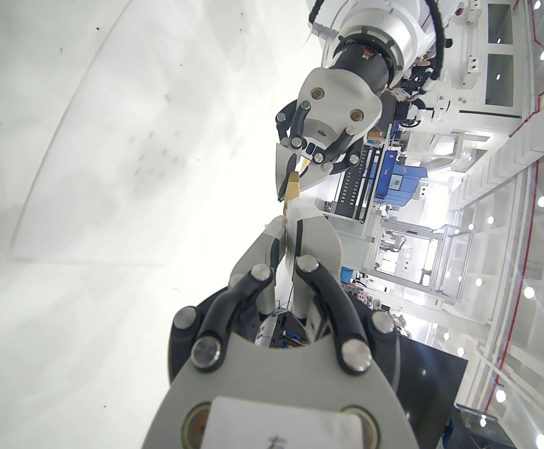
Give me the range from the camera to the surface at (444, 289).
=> 2.60 meters
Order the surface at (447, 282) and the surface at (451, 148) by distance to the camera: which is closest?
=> the surface at (447, 282)
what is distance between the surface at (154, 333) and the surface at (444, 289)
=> 3.46 meters
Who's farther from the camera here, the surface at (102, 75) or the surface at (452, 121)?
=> the surface at (452, 121)
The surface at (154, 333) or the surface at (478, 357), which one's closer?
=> the surface at (154, 333)
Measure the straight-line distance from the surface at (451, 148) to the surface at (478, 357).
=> 5.98 meters
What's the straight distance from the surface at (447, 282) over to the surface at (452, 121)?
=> 5.40 meters
